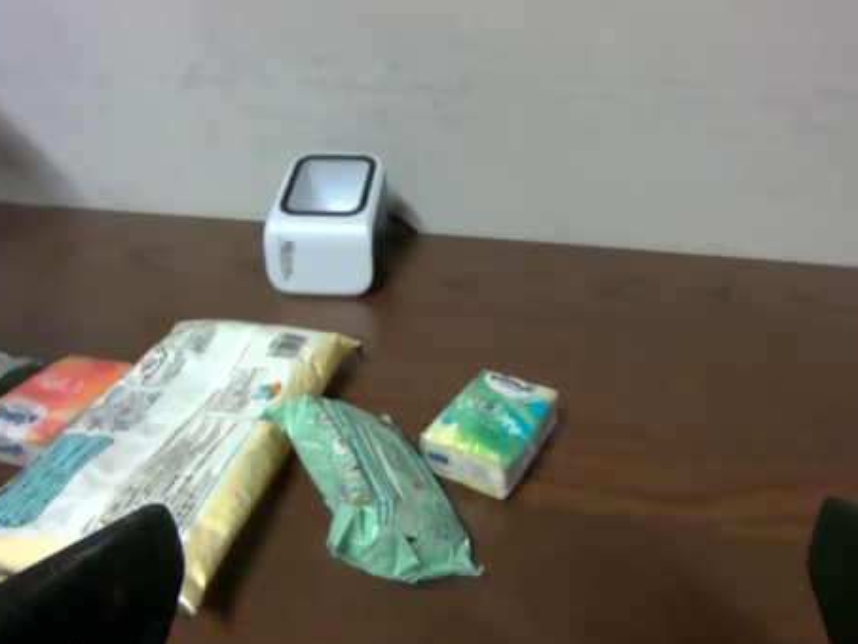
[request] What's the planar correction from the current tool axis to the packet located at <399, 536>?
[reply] left 3.7 centimeters, down 11.0 centimeters
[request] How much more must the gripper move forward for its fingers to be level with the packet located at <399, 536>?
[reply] roughly 12.5 centimeters
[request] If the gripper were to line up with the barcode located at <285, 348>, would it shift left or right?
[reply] left
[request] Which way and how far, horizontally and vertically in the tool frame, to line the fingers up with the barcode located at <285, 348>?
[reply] left 12.4 centimeters, down 9.0 centimeters
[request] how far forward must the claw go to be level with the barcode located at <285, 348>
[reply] roughly 26.3 centimeters
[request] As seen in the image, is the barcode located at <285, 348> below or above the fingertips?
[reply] above
